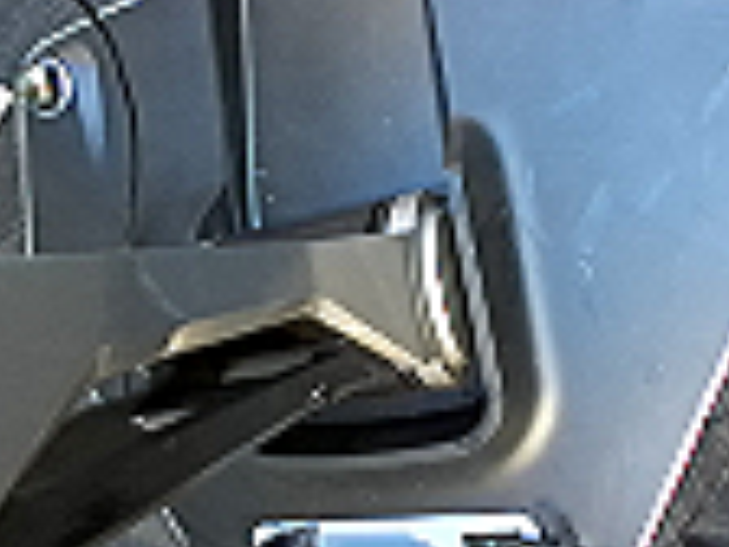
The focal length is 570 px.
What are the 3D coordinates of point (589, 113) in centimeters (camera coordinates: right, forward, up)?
(14.8, 36.4, 10.5)

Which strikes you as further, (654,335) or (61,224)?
(61,224)

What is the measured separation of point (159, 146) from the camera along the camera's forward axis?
0.508 m

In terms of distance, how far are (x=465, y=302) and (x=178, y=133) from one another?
292 millimetres

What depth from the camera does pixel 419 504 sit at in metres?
0.394

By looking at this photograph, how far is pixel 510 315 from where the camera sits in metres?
0.374

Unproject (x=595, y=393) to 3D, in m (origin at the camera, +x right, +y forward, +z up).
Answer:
(0.148, 0.349, -0.077)

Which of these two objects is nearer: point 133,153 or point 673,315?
point 673,315

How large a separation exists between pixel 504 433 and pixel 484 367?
4.6cm

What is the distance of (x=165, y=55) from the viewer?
19.87 inches

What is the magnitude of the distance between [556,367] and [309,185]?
237mm

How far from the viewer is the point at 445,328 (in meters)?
0.358

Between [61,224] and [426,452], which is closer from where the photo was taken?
[426,452]

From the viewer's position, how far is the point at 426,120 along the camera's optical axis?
0.420 m

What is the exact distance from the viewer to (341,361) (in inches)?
11.22

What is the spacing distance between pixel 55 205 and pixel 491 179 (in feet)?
1.324

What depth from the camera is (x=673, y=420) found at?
327 mm

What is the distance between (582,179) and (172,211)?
0.338 m

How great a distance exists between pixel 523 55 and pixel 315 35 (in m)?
0.168

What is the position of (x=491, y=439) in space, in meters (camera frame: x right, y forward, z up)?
(0.086, 0.374, -0.112)

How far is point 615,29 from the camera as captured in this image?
0.357 metres
